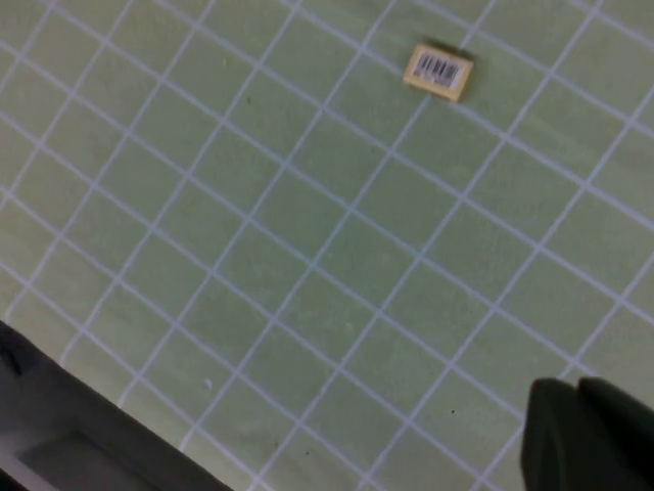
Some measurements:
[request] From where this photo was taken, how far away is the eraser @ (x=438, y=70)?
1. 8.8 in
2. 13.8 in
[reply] 2
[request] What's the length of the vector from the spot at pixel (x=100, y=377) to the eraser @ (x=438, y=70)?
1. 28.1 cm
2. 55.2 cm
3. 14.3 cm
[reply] 1
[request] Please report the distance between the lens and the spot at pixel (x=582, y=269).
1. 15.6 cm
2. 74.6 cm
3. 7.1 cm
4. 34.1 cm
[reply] 4
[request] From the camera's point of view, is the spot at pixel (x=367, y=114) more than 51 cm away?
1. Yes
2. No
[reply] 2
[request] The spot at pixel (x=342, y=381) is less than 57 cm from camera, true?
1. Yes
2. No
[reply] 1
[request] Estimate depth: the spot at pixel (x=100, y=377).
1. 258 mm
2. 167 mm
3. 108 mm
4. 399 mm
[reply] 4
